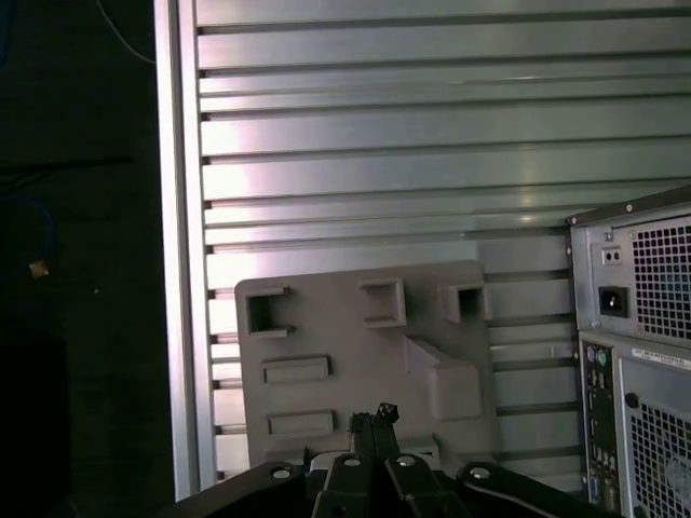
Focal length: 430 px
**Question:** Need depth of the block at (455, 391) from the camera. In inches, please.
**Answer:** 9.2 inches

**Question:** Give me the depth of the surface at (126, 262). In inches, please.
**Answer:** 47.8 inches

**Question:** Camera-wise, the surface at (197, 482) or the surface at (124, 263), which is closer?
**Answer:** The surface at (197, 482)

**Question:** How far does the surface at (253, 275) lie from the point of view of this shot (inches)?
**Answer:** 14.9 inches

